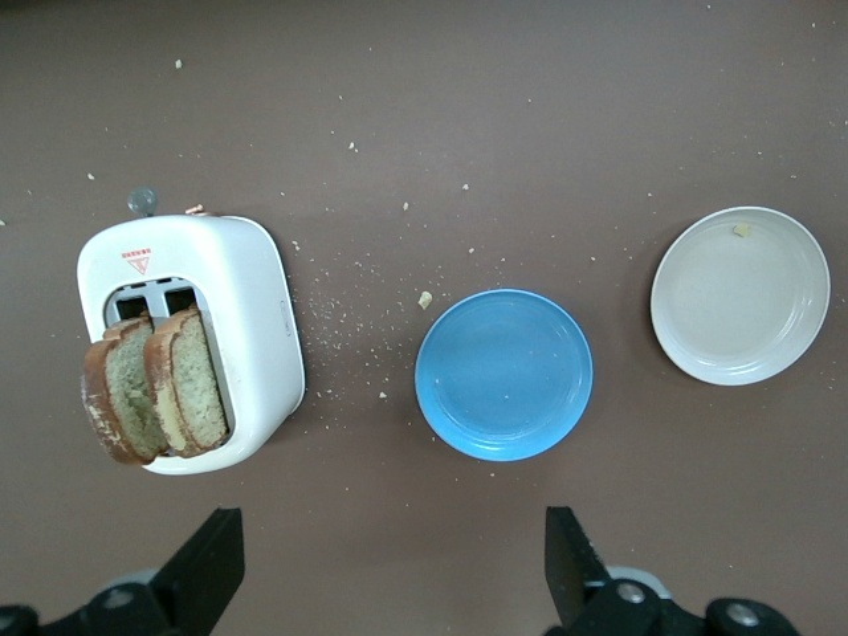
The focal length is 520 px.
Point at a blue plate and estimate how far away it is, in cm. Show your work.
Location: (505, 361)
Edges: (415, 374), (591, 374)
Span in the image = 591 - 415 = 176 px
Actual span ~ 19.9 cm
Distance from the camera = focal length * actual span / span in the image = 520 * 19.9 / 176 = 58.8 cm
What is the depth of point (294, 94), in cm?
54.6
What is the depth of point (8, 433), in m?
0.61
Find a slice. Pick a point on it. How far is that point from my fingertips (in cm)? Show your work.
Where the fingertips would meet: at (396, 517), depth ~ 16.4 cm
Slice: at (178, 363), depth ~ 37.6 cm
Forward = object depth - fingertip depth = 37.6 - 16.4 = 21.2 cm
Right of the fingertips ~ -17.4 cm
Down from the fingertips ~ -3.3 cm
Straight-line distance = sqrt(forward**2 + right**2 + down**2) = sqrt(21.2**2 + (-17.4)**2 + (-3.3)**2) = 27.6 cm
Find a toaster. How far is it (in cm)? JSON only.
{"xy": [160, 265], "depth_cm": 41.5}
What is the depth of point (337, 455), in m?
0.61
